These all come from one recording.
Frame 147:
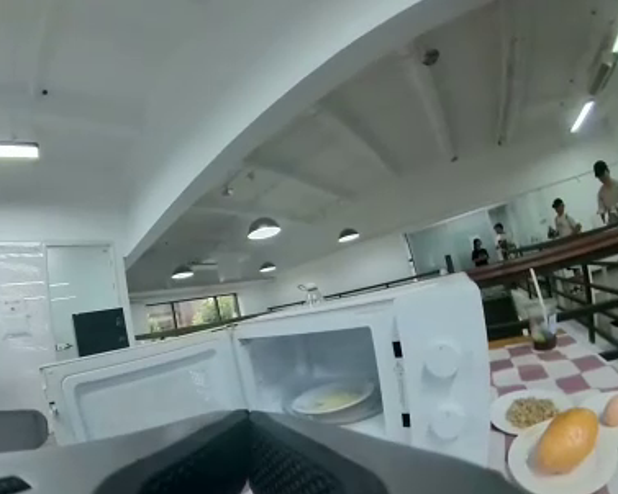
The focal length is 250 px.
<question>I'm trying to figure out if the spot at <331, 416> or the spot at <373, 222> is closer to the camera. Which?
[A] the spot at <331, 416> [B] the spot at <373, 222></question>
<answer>[A]</answer>
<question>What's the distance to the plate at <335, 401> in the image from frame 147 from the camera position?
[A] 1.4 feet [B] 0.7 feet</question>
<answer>[A]</answer>
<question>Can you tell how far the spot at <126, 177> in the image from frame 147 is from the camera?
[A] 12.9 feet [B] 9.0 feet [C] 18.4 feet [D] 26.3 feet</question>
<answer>[B]</answer>
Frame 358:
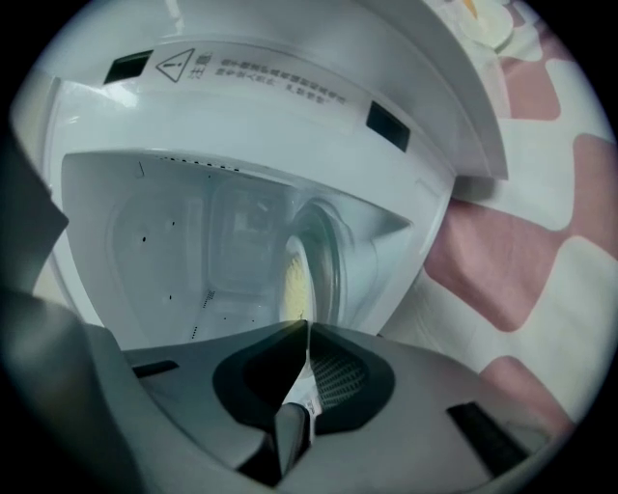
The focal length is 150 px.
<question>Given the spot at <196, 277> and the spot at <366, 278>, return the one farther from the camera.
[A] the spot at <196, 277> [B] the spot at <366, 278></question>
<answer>[A]</answer>
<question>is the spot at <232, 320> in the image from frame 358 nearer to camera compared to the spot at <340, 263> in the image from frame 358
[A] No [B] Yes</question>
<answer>[A]</answer>
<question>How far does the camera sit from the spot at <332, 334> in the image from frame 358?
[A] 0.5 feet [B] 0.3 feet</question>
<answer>[B]</answer>
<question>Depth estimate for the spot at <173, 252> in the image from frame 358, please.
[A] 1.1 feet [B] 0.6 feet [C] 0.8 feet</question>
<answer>[B]</answer>
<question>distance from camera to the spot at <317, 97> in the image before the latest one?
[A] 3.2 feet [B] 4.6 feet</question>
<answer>[B]</answer>
